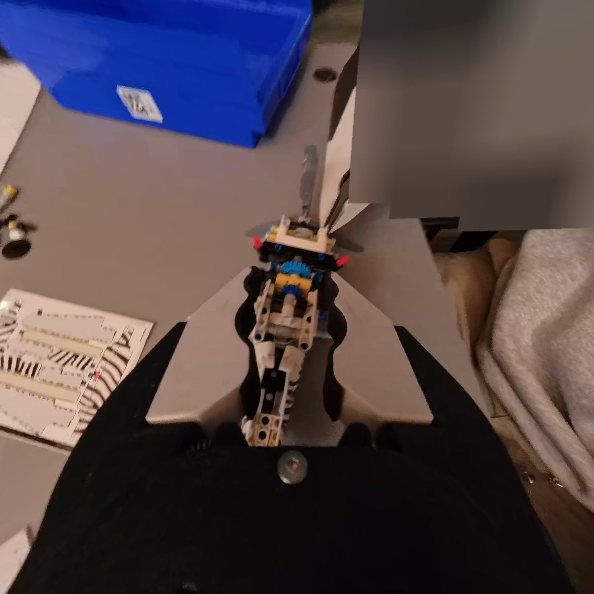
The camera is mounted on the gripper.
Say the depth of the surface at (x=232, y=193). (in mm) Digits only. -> 276
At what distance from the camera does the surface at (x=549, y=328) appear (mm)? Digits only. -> 233
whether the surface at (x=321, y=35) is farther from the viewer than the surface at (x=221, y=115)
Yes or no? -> Yes.
